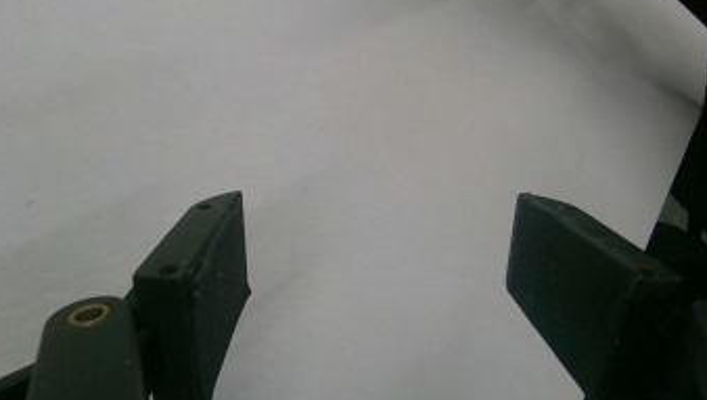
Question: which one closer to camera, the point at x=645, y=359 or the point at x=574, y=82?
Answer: The point at x=645, y=359.

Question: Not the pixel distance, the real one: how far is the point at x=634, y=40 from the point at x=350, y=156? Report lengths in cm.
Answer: 32.5 cm.

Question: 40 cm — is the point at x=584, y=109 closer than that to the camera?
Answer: Yes.

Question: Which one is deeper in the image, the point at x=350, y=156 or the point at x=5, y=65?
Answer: The point at x=350, y=156.

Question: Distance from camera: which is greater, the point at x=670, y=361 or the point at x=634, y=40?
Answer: The point at x=634, y=40.

